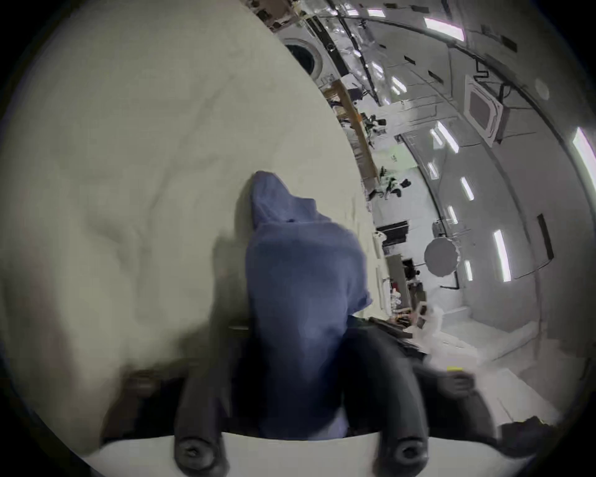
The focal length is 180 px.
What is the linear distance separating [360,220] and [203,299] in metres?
0.537

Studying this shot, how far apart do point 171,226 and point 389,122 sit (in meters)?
7.599

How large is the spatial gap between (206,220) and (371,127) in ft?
15.573

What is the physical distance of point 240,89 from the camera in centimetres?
12.7

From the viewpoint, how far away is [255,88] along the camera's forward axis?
15.2 centimetres

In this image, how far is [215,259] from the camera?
8.5 centimetres

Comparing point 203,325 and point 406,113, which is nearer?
point 203,325

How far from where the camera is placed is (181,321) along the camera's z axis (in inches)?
2.39

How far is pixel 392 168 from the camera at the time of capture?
14.793 feet

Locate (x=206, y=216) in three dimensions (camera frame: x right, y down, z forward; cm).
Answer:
(-4.8, -1.2, 8.5)

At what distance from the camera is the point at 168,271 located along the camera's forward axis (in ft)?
0.201

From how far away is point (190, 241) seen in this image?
0.074 m

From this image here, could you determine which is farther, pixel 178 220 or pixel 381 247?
pixel 381 247

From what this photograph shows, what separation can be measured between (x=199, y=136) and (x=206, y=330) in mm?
108

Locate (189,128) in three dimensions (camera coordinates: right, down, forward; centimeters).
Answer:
(-6.3, -6.4, 7.7)

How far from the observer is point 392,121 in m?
5.117

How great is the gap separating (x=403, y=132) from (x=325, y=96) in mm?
6527

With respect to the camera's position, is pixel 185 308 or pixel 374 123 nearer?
pixel 185 308

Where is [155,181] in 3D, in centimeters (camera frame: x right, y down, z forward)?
(-6.3, -2.5, 5.9)

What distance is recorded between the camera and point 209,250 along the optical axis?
0.083 metres

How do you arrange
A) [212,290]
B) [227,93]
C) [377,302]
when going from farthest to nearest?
[377,302]
[227,93]
[212,290]

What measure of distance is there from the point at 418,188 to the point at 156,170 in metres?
6.820

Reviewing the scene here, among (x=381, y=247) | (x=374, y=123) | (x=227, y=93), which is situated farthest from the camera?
(x=374, y=123)
